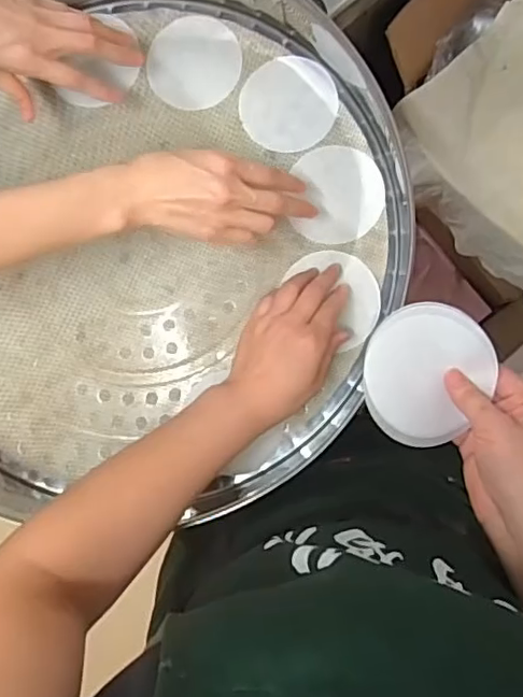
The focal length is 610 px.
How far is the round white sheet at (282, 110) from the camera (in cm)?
60.7
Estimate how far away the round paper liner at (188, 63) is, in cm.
61.8
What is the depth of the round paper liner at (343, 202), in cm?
59.7
